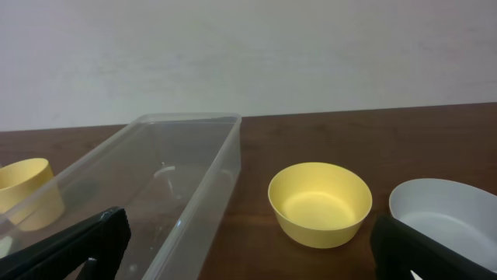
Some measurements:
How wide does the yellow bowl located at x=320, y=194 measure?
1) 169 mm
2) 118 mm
2
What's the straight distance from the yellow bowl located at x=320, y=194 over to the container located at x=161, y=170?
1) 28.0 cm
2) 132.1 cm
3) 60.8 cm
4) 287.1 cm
1
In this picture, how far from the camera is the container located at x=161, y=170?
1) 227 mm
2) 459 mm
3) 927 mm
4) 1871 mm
2
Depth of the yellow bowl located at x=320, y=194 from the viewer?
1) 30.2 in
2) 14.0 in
2
